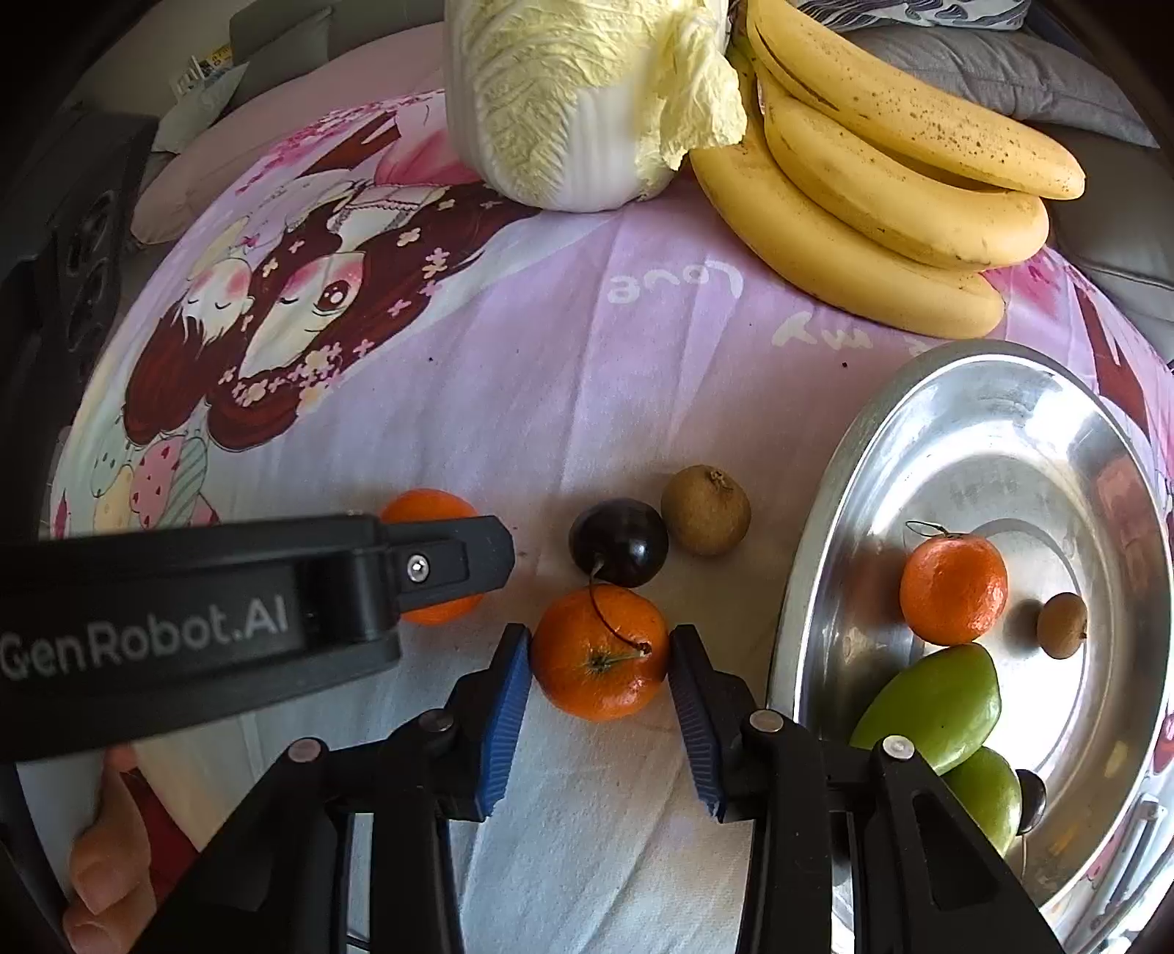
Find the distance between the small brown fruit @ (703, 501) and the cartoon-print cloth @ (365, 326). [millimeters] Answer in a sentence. The vector from the small brown fruit @ (703, 501) to the cartoon-print cloth @ (365, 326) has a length of 167 mm.
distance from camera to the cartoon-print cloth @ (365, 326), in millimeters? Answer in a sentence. The image puts the cartoon-print cloth @ (365, 326) at a depth of 174 mm.
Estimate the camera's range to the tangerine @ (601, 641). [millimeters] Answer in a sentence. The estimated depth of the tangerine @ (601, 641) from the camera is 106 mm.
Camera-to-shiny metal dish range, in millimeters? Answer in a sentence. Seen from the camera, the shiny metal dish lies at a depth of 129 mm.
